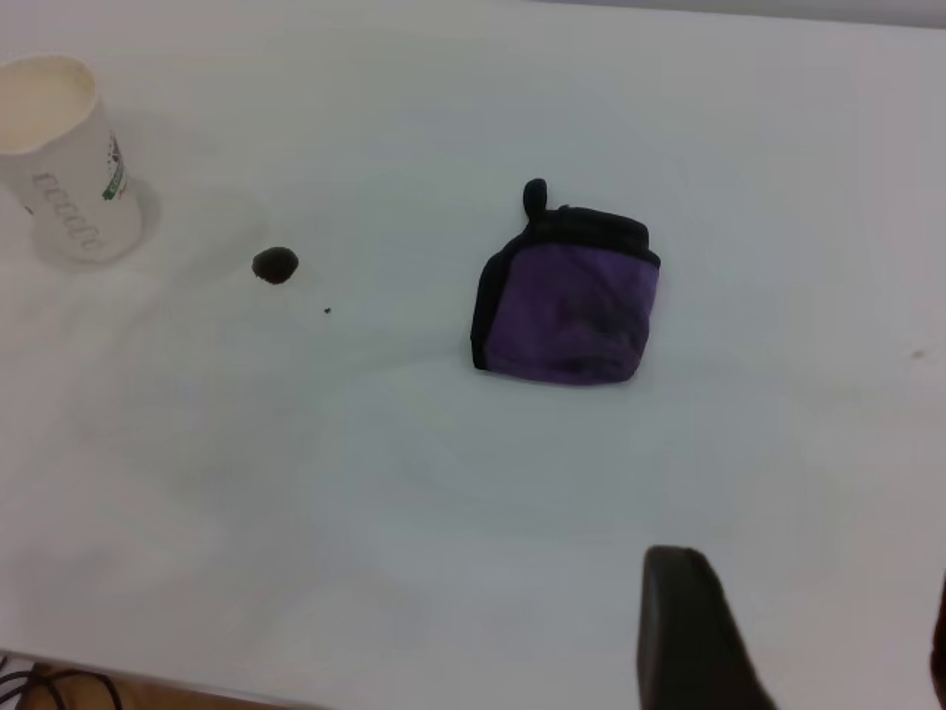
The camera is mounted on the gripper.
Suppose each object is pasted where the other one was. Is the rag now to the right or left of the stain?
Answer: left
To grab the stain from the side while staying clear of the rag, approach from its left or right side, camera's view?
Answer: left
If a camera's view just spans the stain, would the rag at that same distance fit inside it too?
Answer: no
